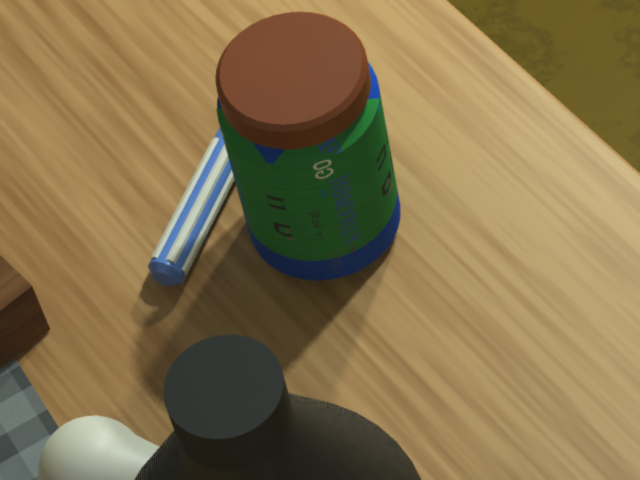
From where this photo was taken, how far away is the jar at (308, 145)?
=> 0.89 m.
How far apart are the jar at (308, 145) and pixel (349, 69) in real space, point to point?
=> 0.03 m.
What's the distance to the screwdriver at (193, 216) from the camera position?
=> 0.97 m.
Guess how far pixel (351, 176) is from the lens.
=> 0.91 m.
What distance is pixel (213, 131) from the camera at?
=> 1.02 m.
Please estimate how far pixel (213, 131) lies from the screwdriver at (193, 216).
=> 0.06 m.
